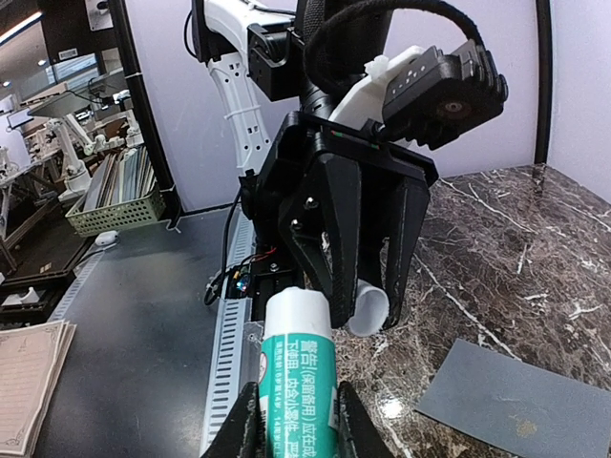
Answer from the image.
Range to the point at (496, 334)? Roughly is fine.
33 centimetres
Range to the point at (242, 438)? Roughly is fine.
6 centimetres
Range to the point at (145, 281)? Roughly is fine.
56 centimetres
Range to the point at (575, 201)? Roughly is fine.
53 centimetres
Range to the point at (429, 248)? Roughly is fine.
51 centimetres
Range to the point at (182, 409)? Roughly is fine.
32 centimetres
